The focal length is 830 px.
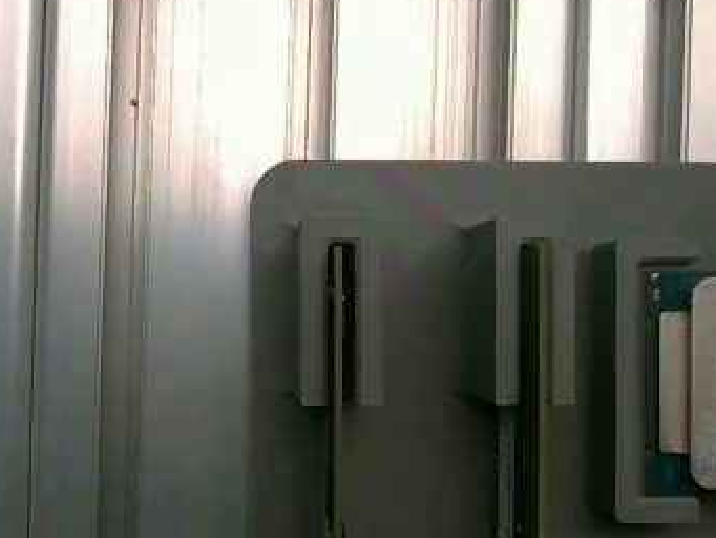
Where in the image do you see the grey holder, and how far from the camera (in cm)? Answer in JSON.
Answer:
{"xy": [423, 492], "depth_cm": 17.6}

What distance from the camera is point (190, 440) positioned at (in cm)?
17.4

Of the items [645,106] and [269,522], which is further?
[645,106]

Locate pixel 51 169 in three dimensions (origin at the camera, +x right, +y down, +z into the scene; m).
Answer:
(-0.067, -0.022, 0.175)

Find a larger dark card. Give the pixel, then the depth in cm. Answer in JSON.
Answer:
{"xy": [521, 429], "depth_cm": 16.1}

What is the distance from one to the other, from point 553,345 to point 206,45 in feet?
0.319

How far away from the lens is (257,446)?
174 millimetres

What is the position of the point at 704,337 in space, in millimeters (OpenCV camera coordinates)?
(69, 14, 171)

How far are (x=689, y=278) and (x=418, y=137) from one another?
63 mm

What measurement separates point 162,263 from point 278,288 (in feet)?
0.084

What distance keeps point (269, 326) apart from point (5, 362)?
0.189 ft

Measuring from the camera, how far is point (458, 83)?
0.190 m

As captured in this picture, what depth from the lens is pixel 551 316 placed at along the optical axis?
15.7 cm

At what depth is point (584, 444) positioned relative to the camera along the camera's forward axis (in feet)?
0.591

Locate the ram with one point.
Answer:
(339,412)

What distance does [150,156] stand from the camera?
0.585 feet

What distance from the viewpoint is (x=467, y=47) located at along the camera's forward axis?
19.1 centimetres

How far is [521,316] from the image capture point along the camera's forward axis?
0.523 feet
